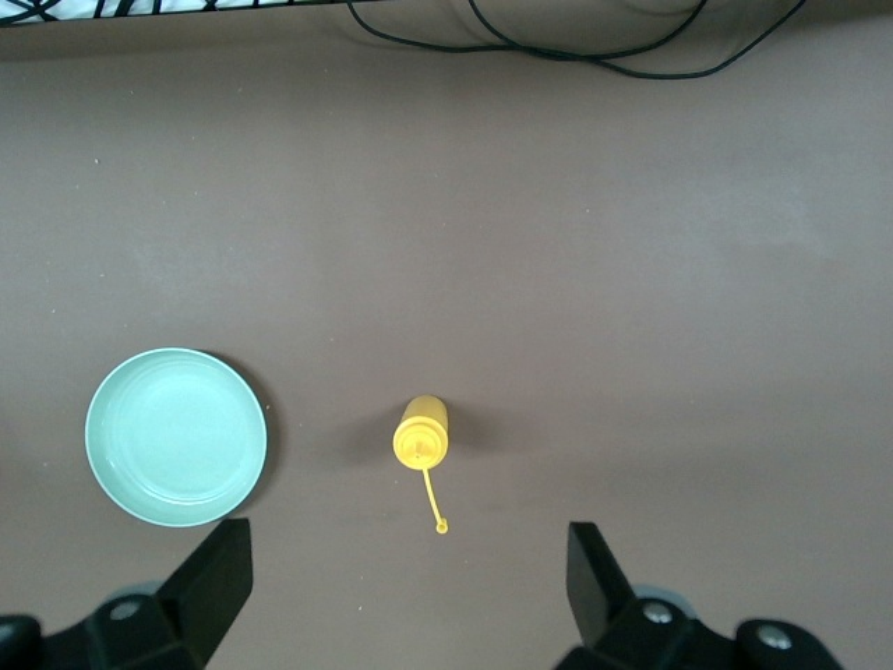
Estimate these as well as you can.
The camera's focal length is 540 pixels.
Along the line the hand is pointing, how far ahead of the fingertips does the yellow squeeze bottle lie? Answer in a sentence.
Answer:
Only counting the approach direction, the yellow squeeze bottle is forward of the fingertip plane by 29.0 centimetres.
Does the direction the gripper faces take it within 3 centimetres of the yellow squeeze bottle?
Answer:
no
